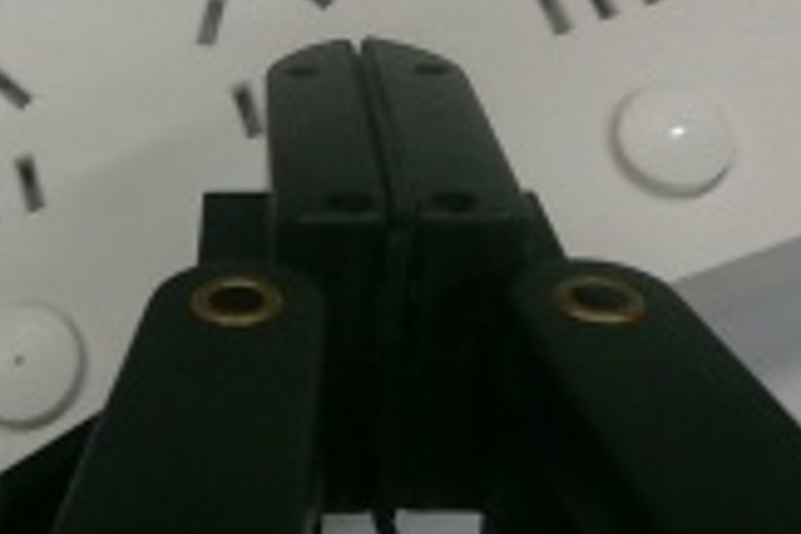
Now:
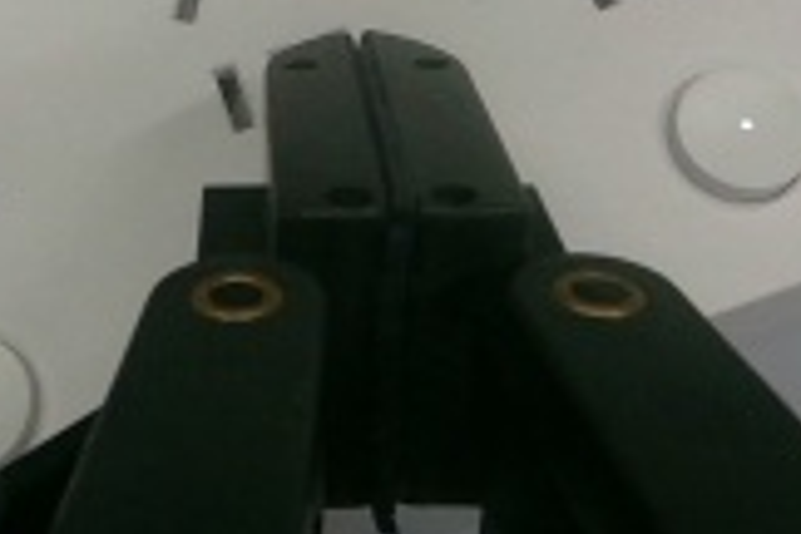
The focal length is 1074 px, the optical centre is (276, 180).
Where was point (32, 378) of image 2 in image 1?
[80, 344]
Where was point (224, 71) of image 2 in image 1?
[240, 88]
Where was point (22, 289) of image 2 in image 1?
[70, 269]
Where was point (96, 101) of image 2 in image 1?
[131, 112]
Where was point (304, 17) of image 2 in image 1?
[306, 42]
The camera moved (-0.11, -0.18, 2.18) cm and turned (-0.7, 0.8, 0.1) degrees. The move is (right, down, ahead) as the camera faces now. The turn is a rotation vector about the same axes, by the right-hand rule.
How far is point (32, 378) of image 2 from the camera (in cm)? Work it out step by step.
In image 1: (80, 344)
Lens distortion: small
Corrected for the turn = (80, 344) rotated by (0.7, -0.8, -0.1) degrees = (65, 331)
Parallax in y = 331 - 378 = -47 px
Pixels from centre = 331 - 180 = 151 px
Depth = (focal length × move down - pixels from centre × move ahead) / parallax = (1074 × (-0.18) - 151 × 2.18) / (-47) = (-193.32 - 329.18) / (-47) = -522.5 / (-47) = 11.1 cm
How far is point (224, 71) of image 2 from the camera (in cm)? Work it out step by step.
In image 1: (240, 88)
Lens distortion: small
Corrected for the turn = (240, 88) rotated by (0.7, -0.8, -0.1) degrees = (225, 75)
Parallax in y = 75 - 71 = 4 px, too small to triangulate
Depth ≈ 11.8 cm
